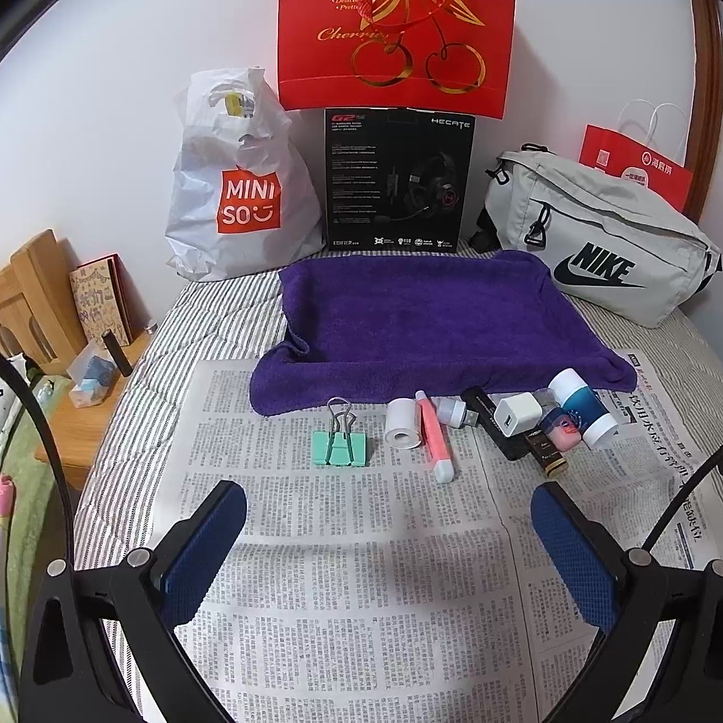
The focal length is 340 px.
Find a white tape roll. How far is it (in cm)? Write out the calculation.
Pixel: (403, 423)
Endpoints: (403, 398), (403, 449)
Size in the image = 449 − 398 = 51 px
Physical size ≈ 4.2 cm
Distance from the camera = focal length × physical size / size in the image = 340 × 4.2 / 51 = 28.0 cm
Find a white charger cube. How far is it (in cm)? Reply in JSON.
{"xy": [515, 415], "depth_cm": 25.4}
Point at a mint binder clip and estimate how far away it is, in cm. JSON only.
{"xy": [340, 445], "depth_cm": 26.0}
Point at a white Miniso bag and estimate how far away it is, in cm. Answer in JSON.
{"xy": [239, 184], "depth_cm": 34.5}
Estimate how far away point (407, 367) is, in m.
0.287
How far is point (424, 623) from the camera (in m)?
0.175
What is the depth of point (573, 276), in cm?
42.8
